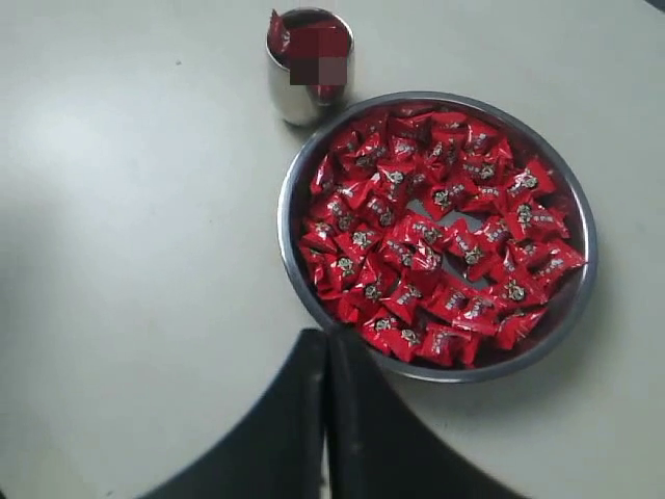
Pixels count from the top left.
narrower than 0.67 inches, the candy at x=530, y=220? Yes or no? No.
